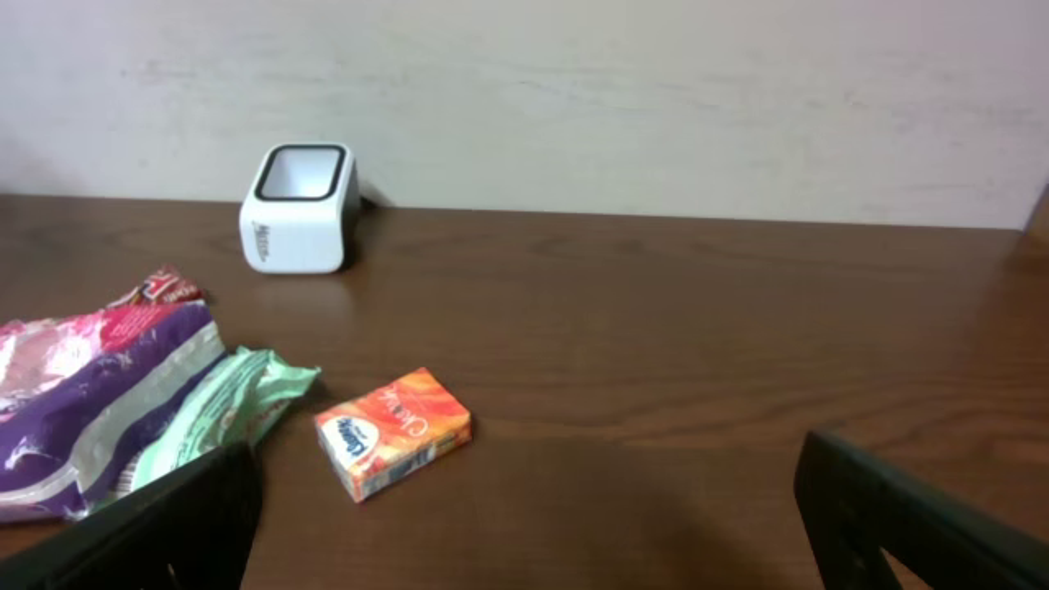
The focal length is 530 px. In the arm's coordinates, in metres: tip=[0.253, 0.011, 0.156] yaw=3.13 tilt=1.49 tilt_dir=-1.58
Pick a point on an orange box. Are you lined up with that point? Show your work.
Orange box: pixel (387, 431)
Going straight down, the gripper lands: below the image
Gap right in the image ≈ -0.072 m
Gap up in the image ≈ 0.146 m
Image right, in the arm's axes = (cos(yaw), sin(yaw)) = (cos(3.13), sin(3.13)) = (-1.000, 0.012)
Image up, in the arm's axes = (-sin(yaw), cos(yaw)) = (-0.012, -1.000)
Move = gap right * image right + gap up * image up = -0.072 * (-1.000, 0.012) + 0.146 * (-0.012, -1.000) = (0.070, -0.147) m
New position = tip + move = (0.253, 0.011) + (0.070, -0.147) = (0.323, -0.136) m
Distance to move = sqrt(0.070^2 + (-0.147)^2) = 0.163 m
Lined up (within 0.02 m)? 0.163 >= 0.02, so no
